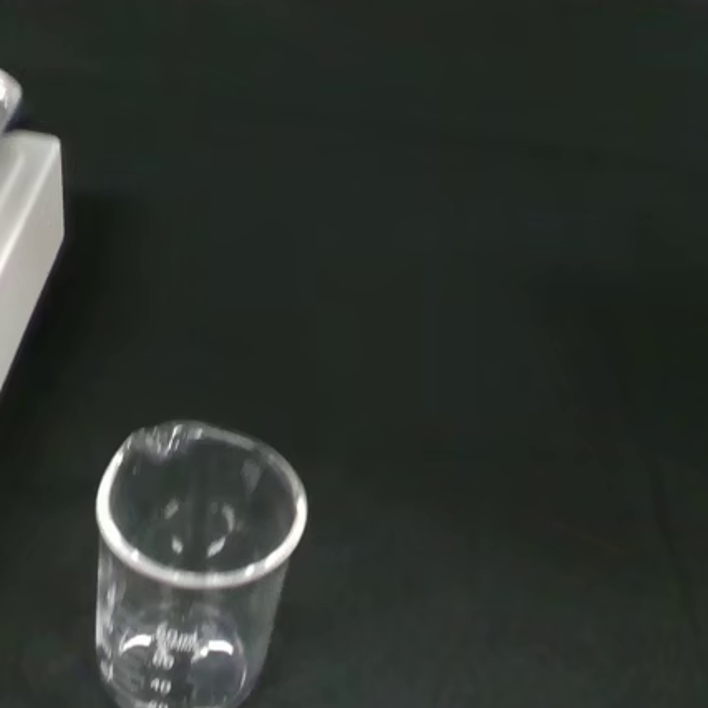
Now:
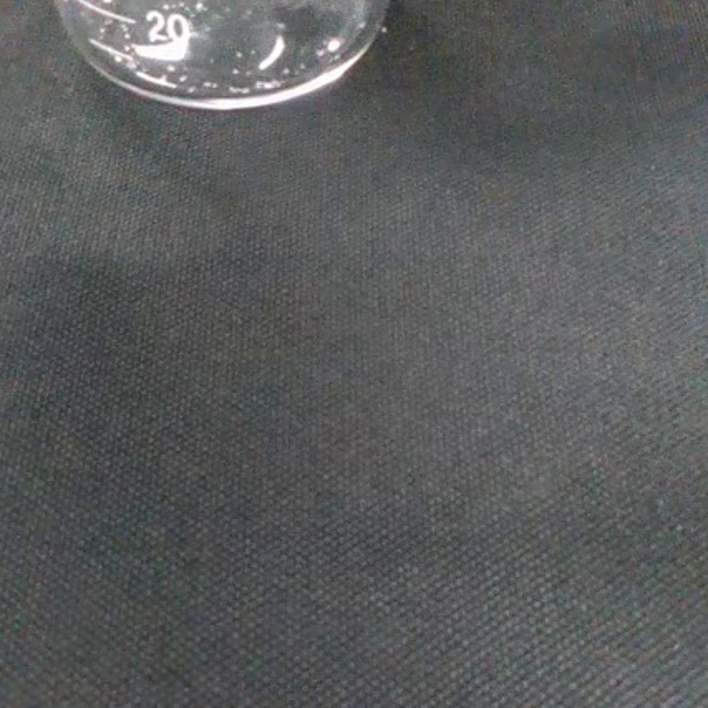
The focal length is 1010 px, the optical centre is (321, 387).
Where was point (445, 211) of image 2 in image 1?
out of view
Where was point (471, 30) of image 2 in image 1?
[296, 683]
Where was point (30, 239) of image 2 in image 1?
out of view
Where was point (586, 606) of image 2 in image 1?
out of view
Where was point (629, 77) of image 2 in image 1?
out of view
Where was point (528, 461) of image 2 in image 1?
out of view
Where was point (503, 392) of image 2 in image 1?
out of view
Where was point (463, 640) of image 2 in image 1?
out of view
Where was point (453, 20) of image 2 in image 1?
[288, 675]
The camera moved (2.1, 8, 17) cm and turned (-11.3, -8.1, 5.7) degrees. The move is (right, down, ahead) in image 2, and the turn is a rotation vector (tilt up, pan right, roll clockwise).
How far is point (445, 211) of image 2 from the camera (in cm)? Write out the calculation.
In image 1: out of view, so can't triangulate
Estimated depth: about 13.0 cm
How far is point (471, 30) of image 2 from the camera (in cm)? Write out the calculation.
In image 1: (296, 683)
Lens distortion: small
Without the rotation = (296, 683) rotated by (11.3, 8.1, -5.7) degrees = (457, 471)
Disparity in y = 471 - 30 = 441 px
Pixels from centre = 471 - 387 = 84 px
Depth = (focal length * move down - pixels from centre * move ahead) / disparity = (1010 * 8 - 84 * 17) / 441 = (8080 - 1428) / 441 = 6652 / 441 = 15.1 cm
